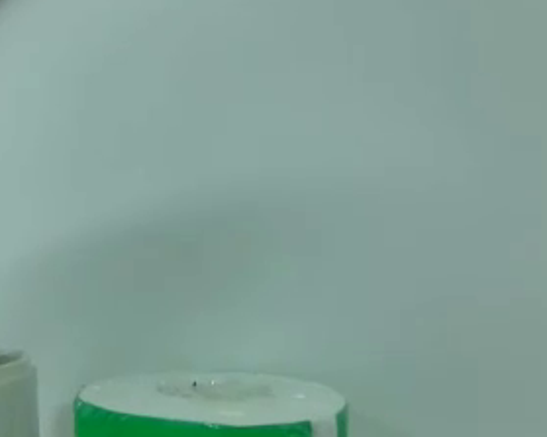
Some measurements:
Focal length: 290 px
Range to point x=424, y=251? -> Maybe 0.136 m.
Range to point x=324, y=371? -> Maybe 0.124 m.
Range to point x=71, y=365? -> Maybe 0.148 m.
